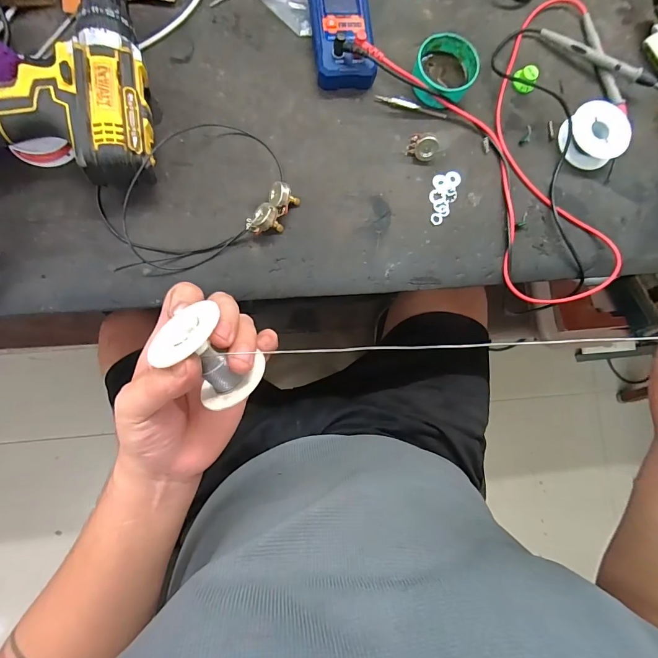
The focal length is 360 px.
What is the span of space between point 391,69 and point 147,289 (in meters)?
0.303

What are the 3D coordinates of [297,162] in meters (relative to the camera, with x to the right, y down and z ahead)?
(-0.031, -0.162, 0.353)

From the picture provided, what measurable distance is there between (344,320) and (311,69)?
2.421ft

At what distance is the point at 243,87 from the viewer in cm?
35.6

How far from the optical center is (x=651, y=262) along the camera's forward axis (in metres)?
0.379

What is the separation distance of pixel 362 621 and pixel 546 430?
3.650 ft

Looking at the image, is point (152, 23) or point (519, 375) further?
point (519, 375)

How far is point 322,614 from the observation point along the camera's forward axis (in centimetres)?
23.5

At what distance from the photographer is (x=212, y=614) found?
23.3 centimetres

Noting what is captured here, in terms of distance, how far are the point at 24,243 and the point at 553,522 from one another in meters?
1.402

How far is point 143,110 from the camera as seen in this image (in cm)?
30.9

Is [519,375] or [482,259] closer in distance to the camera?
[482,259]

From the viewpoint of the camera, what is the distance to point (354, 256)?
0.350m

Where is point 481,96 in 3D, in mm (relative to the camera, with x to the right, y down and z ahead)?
(161, -246, 384)

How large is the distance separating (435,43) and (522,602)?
48.1cm

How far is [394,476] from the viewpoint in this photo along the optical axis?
36.4 centimetres

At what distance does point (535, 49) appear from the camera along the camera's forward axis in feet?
1.281

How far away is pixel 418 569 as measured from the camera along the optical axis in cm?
26.9

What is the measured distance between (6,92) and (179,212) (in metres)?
0.145

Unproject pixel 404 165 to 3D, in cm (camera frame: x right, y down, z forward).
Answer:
(7.6, -16.6, 36.6)

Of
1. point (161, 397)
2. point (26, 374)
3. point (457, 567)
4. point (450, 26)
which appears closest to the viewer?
point (161, 397)

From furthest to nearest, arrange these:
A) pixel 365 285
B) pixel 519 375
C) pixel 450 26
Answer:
pixel 519 375, pixel 450 26, pixel 365 285

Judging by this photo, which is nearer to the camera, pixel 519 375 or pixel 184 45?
pixel 184 45
